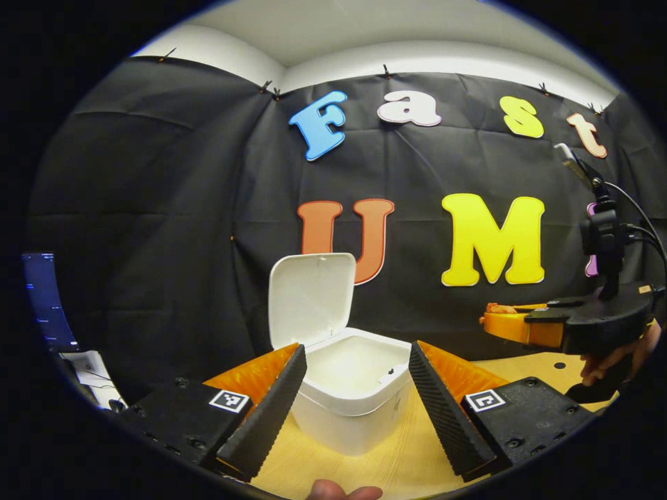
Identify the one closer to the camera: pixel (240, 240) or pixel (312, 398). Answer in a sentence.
The nearer one is pixel (312, 398).
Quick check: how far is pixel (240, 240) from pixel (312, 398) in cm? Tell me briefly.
Roughly 66.3 cm in a straight line.
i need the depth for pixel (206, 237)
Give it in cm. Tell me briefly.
Looks like 67.7 cm.
